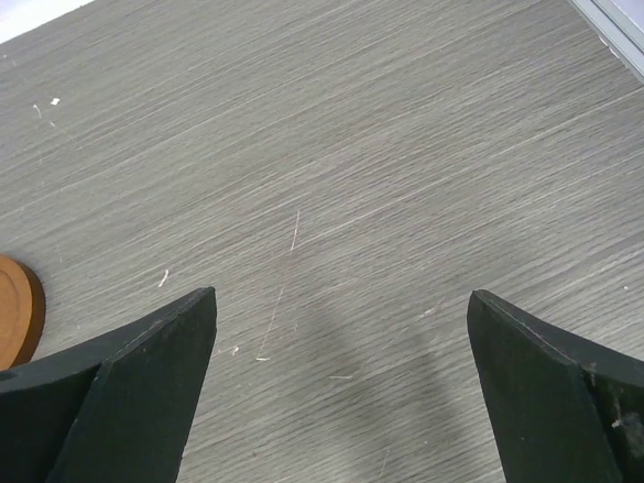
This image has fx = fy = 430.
I need to center on the wooden coaster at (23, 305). Shift left or right? Tell me briefly. Left.
After going 90 millimetres forward, am I still short of the wooden coaster? no
